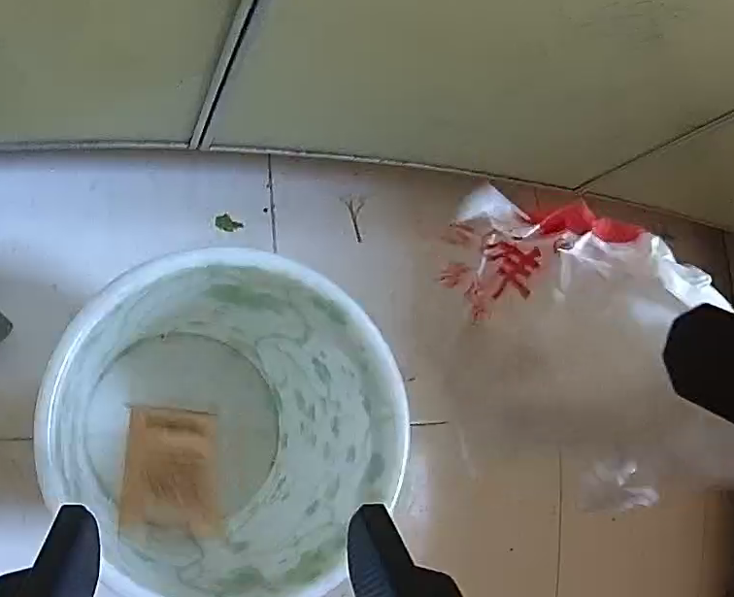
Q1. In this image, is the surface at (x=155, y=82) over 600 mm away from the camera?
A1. No

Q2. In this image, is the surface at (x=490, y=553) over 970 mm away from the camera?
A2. No

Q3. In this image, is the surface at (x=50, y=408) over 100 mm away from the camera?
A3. Yes

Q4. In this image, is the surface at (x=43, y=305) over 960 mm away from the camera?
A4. No

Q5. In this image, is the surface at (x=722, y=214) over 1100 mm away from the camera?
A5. No

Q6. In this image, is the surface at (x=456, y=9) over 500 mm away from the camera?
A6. No

